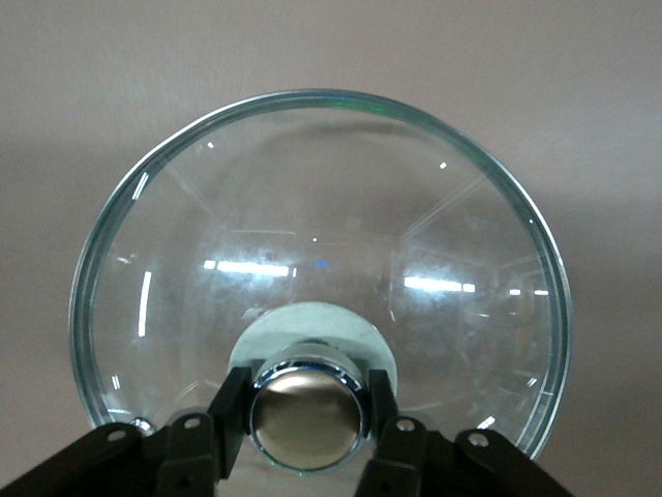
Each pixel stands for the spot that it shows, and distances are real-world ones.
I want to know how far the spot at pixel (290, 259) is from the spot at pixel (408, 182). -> 8.4 cm
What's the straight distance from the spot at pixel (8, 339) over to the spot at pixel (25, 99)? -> 16.0 cm
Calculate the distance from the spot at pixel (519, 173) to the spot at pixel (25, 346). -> 34.6 cm
